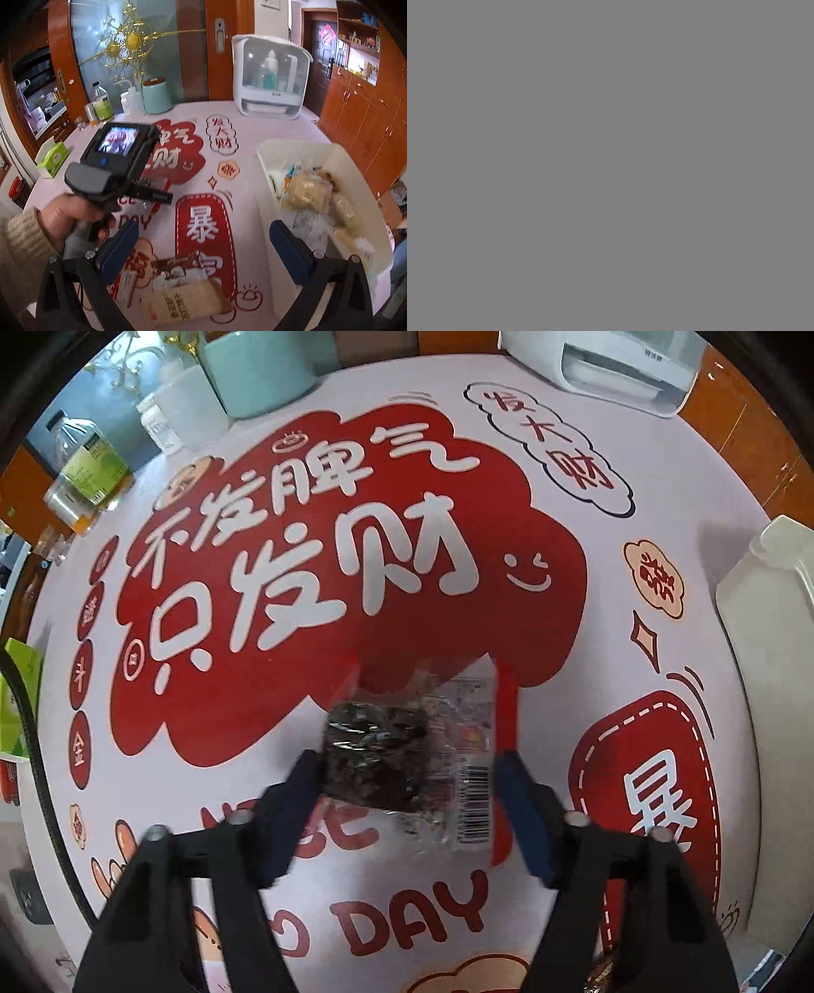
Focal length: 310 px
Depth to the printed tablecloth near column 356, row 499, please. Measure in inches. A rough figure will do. Roughly 7 inches.
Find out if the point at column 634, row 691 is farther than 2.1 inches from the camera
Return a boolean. true
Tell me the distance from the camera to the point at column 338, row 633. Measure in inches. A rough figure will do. It's roughly 6 inches from the lens.
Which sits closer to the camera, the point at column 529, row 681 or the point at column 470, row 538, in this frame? The point at column 529, row 681 is nearer.
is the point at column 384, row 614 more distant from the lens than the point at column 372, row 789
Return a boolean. true
